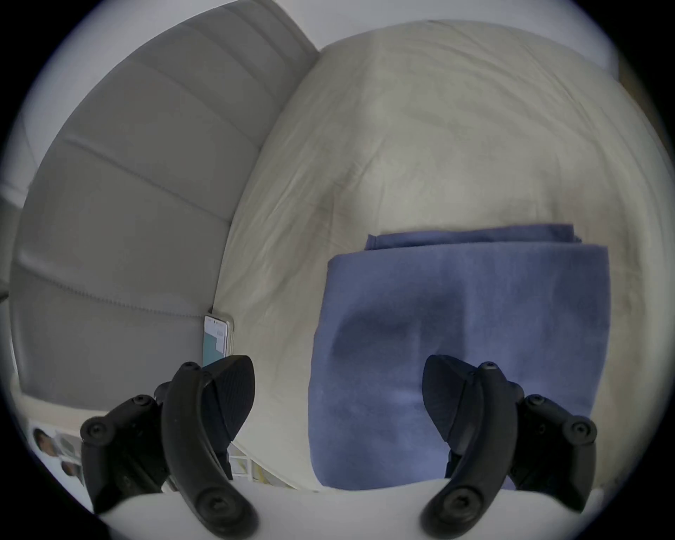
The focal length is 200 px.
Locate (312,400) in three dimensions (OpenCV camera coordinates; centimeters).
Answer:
(-2.3, 12.1, 16.0)

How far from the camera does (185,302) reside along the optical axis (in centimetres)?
24.0

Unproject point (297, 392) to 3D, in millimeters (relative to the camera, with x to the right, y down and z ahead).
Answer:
(-41, 124, 178)

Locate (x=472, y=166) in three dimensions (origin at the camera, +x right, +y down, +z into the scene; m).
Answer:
(0.131, -0.101, 0.149)

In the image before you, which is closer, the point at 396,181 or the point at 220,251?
the point at 396,181

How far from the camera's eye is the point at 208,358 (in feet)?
0.817

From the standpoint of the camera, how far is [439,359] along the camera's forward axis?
8.9 cm

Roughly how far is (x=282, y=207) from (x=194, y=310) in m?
0.207

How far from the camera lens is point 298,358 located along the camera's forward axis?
18.8 centimetres

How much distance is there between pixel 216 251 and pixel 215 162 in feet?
0.500

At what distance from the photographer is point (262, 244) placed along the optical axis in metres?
0.258

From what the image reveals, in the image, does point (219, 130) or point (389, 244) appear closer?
point (389, 244)

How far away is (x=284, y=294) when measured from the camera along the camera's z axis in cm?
21.6

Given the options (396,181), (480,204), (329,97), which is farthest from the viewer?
(329,97)

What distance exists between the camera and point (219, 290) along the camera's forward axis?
28.6cm

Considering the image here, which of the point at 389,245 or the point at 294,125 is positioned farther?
the point at 294,125

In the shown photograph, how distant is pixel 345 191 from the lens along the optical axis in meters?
0.212

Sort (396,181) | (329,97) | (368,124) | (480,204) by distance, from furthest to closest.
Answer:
(329,97) > (368,124) > (396,181) > (480,204)

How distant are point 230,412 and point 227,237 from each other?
1.005 feet

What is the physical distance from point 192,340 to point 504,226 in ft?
1.341

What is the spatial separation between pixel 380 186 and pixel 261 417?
0.300 meters

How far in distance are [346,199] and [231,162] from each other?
244mm

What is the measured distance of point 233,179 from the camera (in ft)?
0.992
